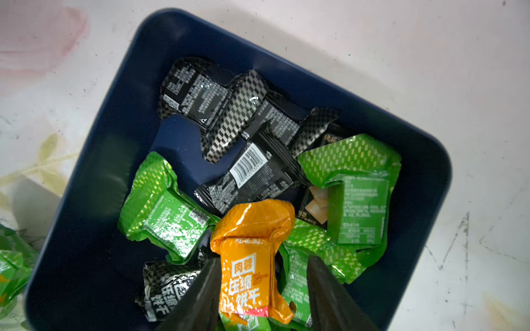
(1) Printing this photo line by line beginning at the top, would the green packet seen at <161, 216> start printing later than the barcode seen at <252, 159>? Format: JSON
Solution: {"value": "yes"}
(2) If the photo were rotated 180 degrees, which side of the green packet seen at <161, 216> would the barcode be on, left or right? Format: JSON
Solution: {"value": "left"}
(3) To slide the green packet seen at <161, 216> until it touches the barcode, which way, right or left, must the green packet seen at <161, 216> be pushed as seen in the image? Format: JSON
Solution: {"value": "right"}
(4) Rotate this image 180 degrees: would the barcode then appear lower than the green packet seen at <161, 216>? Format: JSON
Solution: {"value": "yes"}
